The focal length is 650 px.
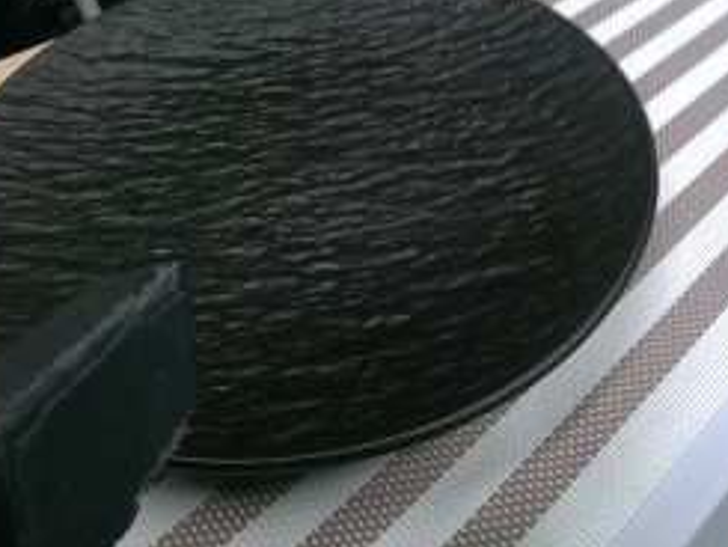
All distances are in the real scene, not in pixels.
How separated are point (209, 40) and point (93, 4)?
1.380 meters

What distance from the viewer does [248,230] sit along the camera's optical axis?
0.638 ft

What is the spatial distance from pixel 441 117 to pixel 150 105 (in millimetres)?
99

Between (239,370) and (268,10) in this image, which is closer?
(239,370)

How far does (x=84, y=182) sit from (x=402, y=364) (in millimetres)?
118

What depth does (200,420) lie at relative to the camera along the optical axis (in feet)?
0.482

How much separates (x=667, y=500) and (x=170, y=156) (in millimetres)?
175

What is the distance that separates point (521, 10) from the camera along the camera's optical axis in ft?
0.759

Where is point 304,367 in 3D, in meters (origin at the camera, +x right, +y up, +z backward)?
(-0.014, -0.022, -0.158)

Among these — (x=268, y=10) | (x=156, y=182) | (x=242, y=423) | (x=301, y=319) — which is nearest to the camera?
(x=242, y=423)

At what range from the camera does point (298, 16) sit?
0.252 meters

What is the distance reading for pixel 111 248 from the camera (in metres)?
0.191

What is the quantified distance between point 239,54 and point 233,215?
3.07 inches

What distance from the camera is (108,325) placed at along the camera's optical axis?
7.5 centimetres

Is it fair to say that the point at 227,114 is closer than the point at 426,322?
No

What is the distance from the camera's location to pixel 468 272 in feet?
0.567

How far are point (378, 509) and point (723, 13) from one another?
0.252 meters

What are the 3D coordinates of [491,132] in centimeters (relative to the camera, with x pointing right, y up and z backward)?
(4.2, 4.7, -20.8)

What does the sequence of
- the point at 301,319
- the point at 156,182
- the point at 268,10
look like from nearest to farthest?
the point at 301,319 < the point at 156,182 < the point at 268,10

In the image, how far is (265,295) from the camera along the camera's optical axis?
0.178m

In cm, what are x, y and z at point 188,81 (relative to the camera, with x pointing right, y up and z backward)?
(-6.1, 6.9, -23.6)

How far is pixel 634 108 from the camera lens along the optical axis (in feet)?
0.623
